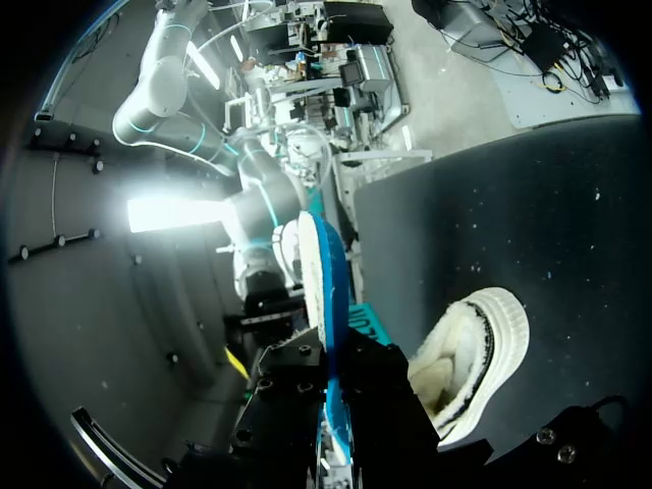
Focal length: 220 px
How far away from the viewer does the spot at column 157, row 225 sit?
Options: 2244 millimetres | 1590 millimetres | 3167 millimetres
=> 1590 millimetres
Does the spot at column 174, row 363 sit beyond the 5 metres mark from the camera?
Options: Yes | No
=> No
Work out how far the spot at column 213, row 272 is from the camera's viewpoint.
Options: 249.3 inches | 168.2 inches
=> 168.2 inches
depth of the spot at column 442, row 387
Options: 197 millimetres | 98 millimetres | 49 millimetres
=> 197 millimetres
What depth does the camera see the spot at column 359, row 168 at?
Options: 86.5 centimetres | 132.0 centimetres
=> 132.0 centimetres
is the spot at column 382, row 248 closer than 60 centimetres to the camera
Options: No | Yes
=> Yes
